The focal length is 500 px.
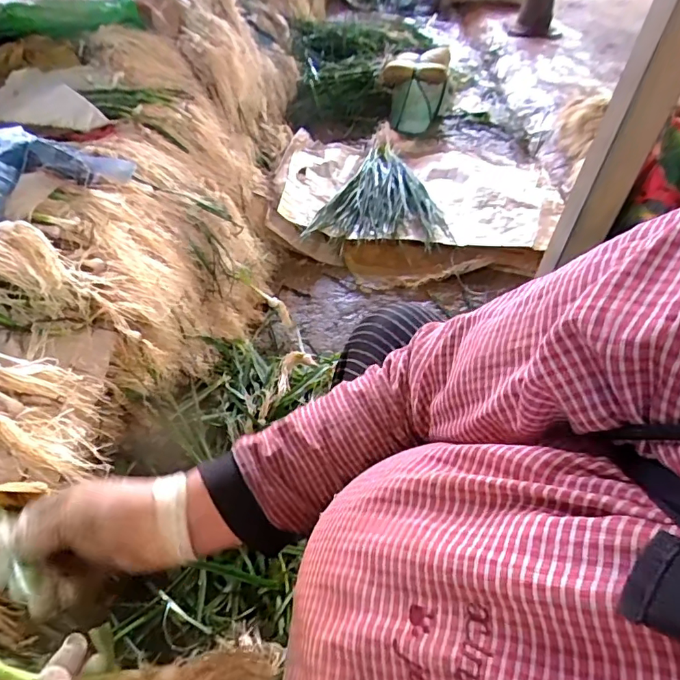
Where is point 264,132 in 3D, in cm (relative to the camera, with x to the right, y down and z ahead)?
(-21.3, -59.0, 141.9)

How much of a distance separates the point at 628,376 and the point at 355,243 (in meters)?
1.188

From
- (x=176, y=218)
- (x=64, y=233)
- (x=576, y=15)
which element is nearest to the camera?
(x=64, y=233)

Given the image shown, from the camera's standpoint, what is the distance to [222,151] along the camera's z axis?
1.033m

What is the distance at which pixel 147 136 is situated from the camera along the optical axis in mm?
916

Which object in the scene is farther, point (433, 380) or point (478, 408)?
point (433, 380)

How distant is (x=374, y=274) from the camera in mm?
1316

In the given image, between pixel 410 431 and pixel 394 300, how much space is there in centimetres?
89.4

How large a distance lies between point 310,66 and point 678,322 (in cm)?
180.0

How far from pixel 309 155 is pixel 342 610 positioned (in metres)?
1.428

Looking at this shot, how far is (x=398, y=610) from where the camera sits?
0.782 feet

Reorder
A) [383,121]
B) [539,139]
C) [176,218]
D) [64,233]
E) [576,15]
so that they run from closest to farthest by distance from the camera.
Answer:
[64,233] → [176,218] → [383,121] → [539,139] → [576,15]

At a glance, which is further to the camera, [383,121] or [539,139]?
[539,139]

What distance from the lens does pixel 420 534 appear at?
248 millimetres

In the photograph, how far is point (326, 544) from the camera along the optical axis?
295mm

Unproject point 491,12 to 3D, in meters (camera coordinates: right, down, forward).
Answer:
(0.634, -1.374, 2.095)

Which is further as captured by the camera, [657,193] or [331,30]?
[331,30]

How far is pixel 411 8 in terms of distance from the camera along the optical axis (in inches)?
82.34

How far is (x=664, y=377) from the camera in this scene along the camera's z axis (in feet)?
0.606

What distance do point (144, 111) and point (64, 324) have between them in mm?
551

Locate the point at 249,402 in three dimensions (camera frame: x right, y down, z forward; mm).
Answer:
(-147, 103, 817)

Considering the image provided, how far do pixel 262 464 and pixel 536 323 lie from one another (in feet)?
0.721

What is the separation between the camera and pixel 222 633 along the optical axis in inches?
23.17
